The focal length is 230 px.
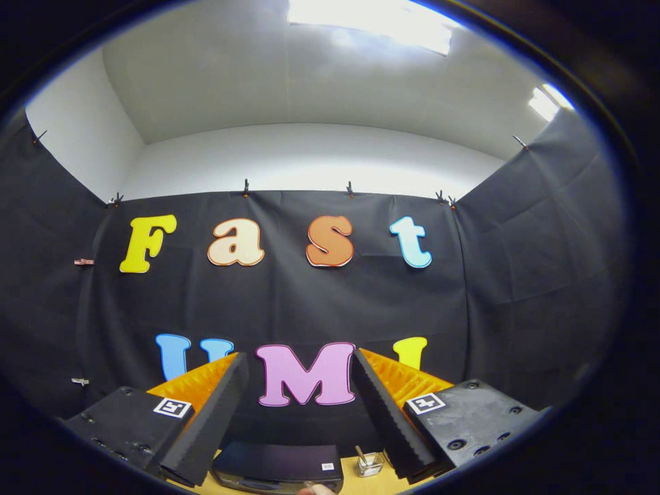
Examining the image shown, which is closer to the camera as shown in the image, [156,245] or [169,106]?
[156,245]

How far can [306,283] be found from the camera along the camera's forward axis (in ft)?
2.776

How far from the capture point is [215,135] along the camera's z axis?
1.875 meters

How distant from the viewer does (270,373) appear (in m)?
0.647

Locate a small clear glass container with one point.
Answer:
[368,464]

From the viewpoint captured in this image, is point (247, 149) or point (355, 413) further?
point (247, 149)

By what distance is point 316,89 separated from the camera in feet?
5.606

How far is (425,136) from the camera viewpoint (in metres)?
2.428

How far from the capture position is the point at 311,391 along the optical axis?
0.641 meters

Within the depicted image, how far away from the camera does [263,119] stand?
1964 millimetres

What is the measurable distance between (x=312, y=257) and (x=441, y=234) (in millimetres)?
707

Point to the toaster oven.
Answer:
[276,464]

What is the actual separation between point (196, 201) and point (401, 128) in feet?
8.173

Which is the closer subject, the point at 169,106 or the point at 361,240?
the point at 361,240

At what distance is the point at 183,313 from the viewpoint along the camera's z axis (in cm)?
68.6

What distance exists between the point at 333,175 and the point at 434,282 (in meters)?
1.277

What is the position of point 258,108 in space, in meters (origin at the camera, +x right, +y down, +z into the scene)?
(-0.668, -1.664, 1.824)

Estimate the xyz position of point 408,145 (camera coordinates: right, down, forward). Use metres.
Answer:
(0.931, -1.337, 2.237)

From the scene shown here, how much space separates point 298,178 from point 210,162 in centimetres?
83.5
